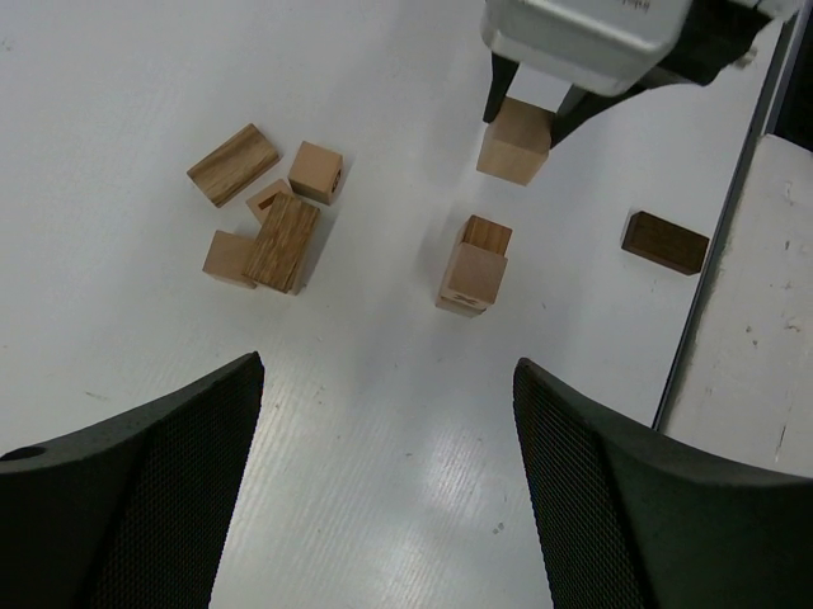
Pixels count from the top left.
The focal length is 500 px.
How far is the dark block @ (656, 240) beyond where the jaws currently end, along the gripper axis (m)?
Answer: around 0.200 m
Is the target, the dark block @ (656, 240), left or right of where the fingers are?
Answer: right
